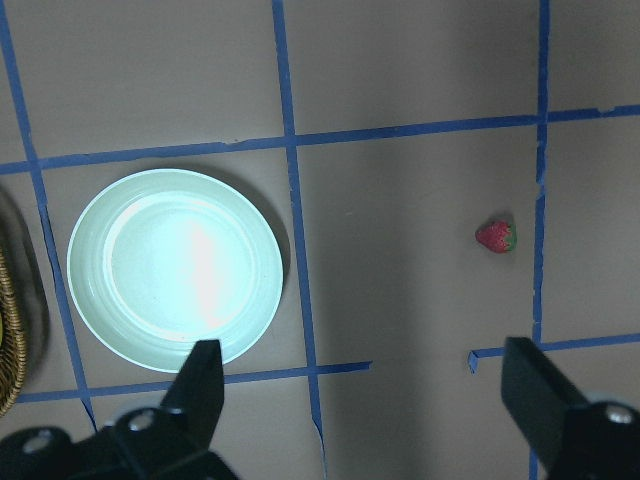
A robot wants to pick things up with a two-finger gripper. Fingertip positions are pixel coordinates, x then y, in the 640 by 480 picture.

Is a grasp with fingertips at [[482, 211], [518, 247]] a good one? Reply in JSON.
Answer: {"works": true}

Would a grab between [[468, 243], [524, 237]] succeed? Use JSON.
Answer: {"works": true}

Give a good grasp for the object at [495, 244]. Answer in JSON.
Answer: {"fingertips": [[470, 254], [523, 212]]}

